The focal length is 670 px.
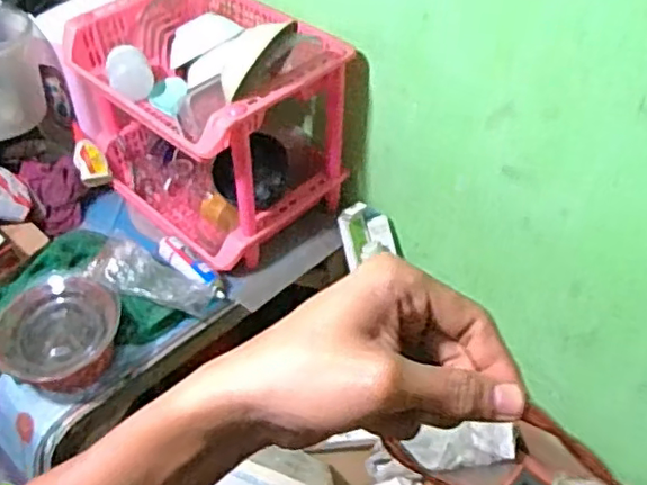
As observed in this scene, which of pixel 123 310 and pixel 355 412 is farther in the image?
pixel 123 310

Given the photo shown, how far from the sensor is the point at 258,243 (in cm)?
118.8

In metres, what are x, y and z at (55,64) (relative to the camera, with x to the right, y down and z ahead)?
(-0.511, -0.339, 1.238)

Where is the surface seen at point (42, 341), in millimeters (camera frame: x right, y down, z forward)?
(-458, 161, 1059)

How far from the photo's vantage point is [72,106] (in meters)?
1.306

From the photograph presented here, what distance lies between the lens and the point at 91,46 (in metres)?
1.172

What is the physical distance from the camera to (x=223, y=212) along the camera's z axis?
1.228m

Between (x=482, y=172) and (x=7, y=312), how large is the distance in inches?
31.24

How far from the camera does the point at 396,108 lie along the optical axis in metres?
1.139

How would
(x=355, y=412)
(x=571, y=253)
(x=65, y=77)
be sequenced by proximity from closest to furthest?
(x=355, y=412) < (x=571, y=253) < (x=65, y=77)

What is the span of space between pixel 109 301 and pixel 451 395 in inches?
34.63

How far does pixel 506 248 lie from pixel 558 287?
0.322ft

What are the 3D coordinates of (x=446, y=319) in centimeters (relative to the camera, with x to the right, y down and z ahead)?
(5.1, 3.2, 28.8)

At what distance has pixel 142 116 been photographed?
1061 mm

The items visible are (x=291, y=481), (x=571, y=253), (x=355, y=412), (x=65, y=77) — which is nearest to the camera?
(x=355, y=412)

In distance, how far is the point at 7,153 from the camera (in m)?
1.286

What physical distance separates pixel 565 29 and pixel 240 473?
834 mm

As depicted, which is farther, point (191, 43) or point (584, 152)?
point (191, 43)

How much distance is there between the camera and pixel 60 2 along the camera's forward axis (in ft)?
3.906

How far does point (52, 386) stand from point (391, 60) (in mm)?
747

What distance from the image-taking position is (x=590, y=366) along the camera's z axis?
1.108 m

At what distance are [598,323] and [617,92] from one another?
1.214ft

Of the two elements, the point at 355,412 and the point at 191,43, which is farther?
the point at 191,43
